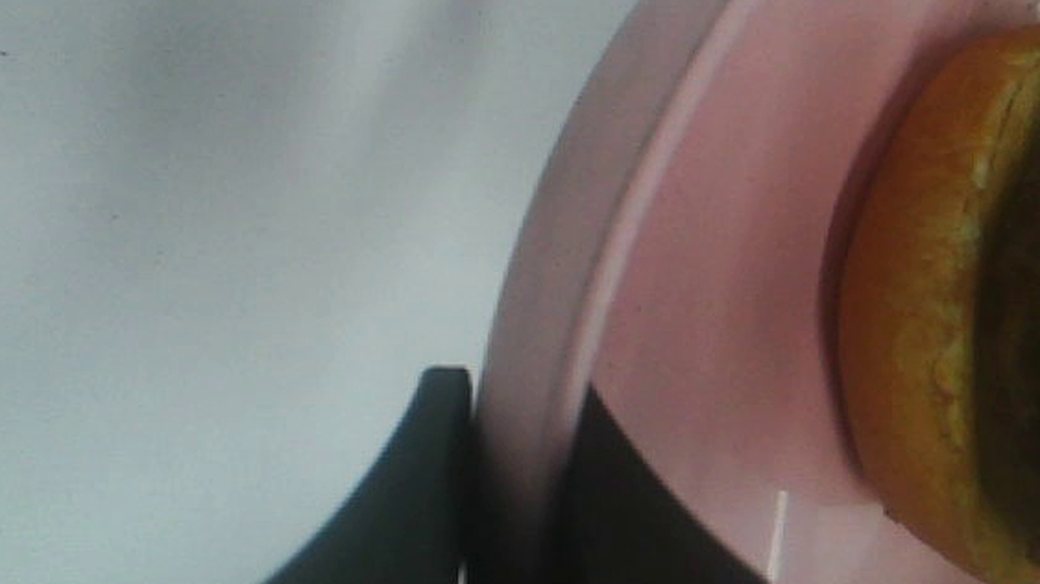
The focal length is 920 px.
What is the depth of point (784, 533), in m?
0.16
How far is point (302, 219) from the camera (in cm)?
23.4
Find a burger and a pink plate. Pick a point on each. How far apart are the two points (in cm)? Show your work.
Burger: at (963, 320), depth ≈ 13.9 cm
Pink plate: at (715, 248), depth ≈ 13.9 cm
Gap across the image ≈ 3.8 cm
Depth gap = 13.9 - 13.9 = 0.0 cm
Straight-line distance = √(gap across the image² + depth gap²) = √(3.8² + 0.0²) = 3.8 cm
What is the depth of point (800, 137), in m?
0.14
